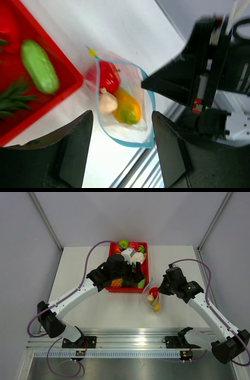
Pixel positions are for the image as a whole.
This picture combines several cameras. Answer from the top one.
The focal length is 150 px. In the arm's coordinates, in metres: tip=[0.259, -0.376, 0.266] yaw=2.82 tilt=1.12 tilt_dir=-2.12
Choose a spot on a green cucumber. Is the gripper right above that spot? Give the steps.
Green cucumber: at (40, 66)
Going straight down, the gripper lands at: (79, 121)
Error right in the picture ~ -0.095 m
Error up in the picture ~ 0.105 m
Picture right, in the arm's axes = (cos(yaw), sin(yaw)) = (cos(2.82), sin(2.82)) = (-0.949, 0.316)
Picture up, in the arm's axes = (-sin(yaw), cos(yaw)) = (-0.316, -0.949)
Move = error right * picture right + error up * picture up = -0.095 * (-0.949, 0.316) + 0.105 * (-0.316, -0.949) = (0.057, -0.130) m
Target = tip + move = (0.259, -0.376) + (0.057, -0.130) = (0.316, -0.506) m
Distance to move = sqrt(0.057**2 + (-0.130)**2) = 0.142 m
Lined up (within 0.02 m)? 0.142 >= 0.02, so no
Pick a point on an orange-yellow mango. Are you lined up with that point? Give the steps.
Orange-yellow mango: at (127, 106)
Going straight down, the gripper lands at: (79, 121)
Error right in the picture ~ 0.088 m
Error up in the picture ~ 0.033 m
Picture right, in the arm's axes = (cos(yaw), sin(yaw)) = (cos(2.82), sin(2.82)) = (-0.949, 0.316)
Picture up, in the arm's axes = (-sin(yaw), cos(yaw)) = (-0.316, -0.949)
Move = error right * picture right + error up * picture up = 0.088 * (-0.949, 0.316) + 0.033 * (-0.316, -0.949) = (-0.094, -0.004) m
Target = tip + move = (0.259, -0.376) + (-0.094, -0.004) = (0.165, -0.380) m
Distance to move = sqrt((-0.094)**2 + (-0.004)**2) = 0.094 m
Lined up (within 0.02 m)? 0.094 >= 0.02, so no
